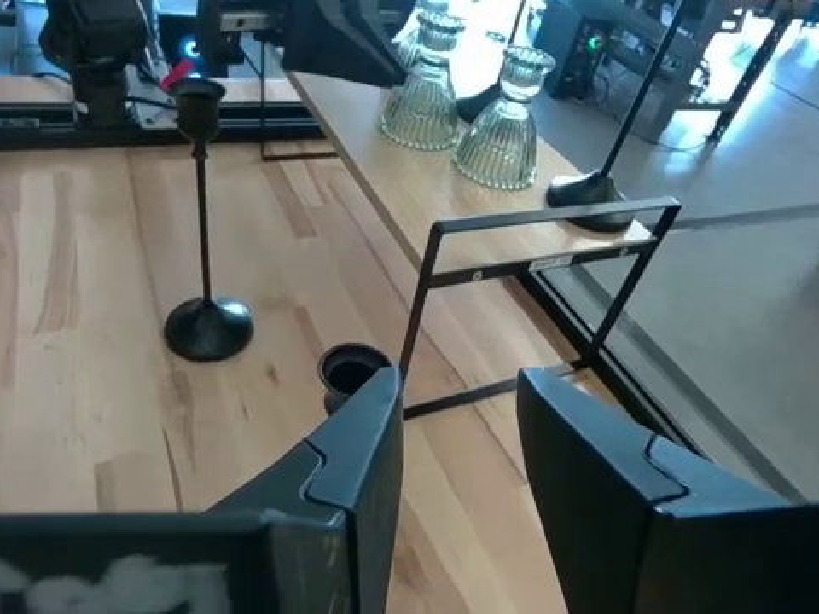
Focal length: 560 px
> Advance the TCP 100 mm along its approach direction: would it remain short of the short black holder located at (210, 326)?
Yes.
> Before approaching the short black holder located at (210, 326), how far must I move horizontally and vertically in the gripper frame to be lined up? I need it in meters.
left: 0.177, then down: 0.117
